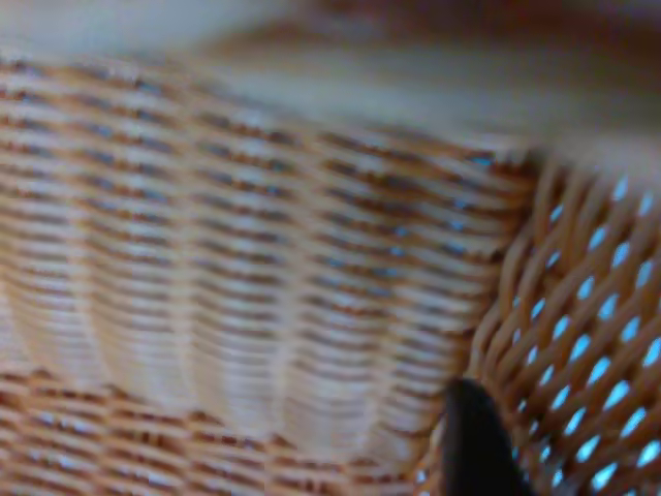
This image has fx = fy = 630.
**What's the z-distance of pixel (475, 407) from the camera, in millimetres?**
111 millimetres from the camera.

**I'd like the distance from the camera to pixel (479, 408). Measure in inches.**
4.3 inches.

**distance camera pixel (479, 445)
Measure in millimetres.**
Close to 99 millimetres.

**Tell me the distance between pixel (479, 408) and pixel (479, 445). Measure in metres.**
Roughly 0.012 metres in a straight line.

